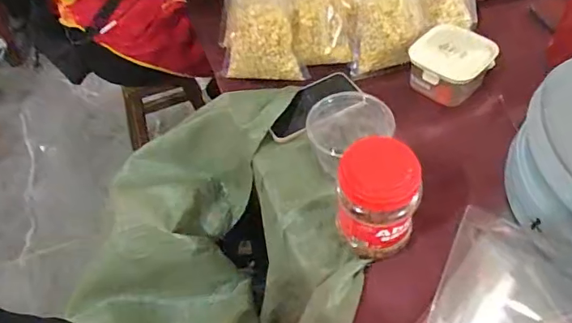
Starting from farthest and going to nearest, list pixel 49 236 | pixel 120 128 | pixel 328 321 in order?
pixel 120 128 → pixel 49 236 → pixel 328 321

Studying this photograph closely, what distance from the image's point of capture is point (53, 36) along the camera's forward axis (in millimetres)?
990

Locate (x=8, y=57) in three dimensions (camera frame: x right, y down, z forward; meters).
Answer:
(-0.959, -0.360, 1.653)

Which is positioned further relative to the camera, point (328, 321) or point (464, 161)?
point (464, 161)

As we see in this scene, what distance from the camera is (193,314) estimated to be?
74.6cm

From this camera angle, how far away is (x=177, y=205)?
751 mm

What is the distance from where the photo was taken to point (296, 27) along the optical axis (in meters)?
0.735

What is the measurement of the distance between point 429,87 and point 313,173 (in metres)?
0.235

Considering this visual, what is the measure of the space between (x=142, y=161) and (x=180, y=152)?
0.074 metres

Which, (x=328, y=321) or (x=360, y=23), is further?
(x=360, y=23)

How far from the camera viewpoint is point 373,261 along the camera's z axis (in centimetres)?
57.8

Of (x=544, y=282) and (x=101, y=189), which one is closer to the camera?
(x=544, y=282)

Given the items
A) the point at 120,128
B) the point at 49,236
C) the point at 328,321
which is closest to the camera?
the point at 328,321

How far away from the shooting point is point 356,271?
568 millimetres

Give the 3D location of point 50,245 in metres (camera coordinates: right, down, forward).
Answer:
(-0.648, 0.231, 1.318)

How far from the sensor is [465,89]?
0.709m

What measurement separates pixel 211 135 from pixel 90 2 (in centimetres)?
36.7

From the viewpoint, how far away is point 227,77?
0.798m

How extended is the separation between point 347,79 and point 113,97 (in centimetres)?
110.4

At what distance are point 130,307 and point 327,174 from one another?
1.263 feet

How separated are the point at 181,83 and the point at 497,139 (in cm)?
72.4

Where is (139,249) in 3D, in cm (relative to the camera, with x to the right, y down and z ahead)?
(-21.6, 13.0, 70.5)

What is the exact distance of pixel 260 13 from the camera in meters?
0.731
